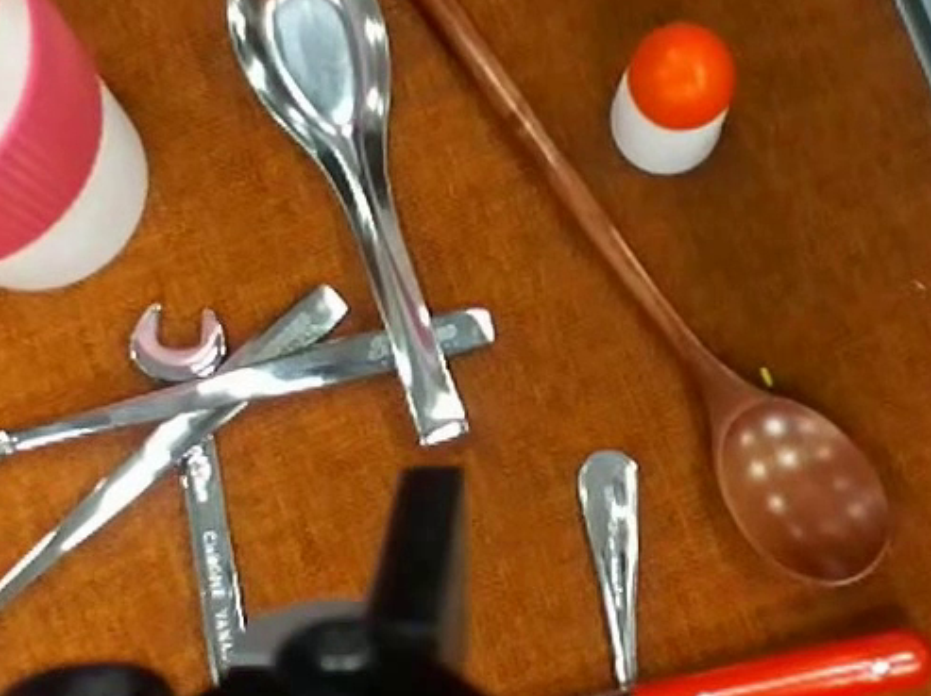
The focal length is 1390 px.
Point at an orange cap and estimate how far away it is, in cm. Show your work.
Pixel: (680, 68)
Endpoints: (626, 76), (733, 76)
Size in pixels = 733 - 626 = 107 px
Physical size ≈ 2.8 cm
Depth = focal length × physical size / size in pixels = 1390 × 2.8 / 107 = 36.4 cm
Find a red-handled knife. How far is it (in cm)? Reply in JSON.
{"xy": [882, 662], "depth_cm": 38.1}
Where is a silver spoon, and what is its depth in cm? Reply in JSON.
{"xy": [303, 12], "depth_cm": 39.8}
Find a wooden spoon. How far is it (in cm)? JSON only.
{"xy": [797, 480], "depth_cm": 39.4}
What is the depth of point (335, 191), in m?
0.411
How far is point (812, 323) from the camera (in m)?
0.415
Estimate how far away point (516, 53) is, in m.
0.421
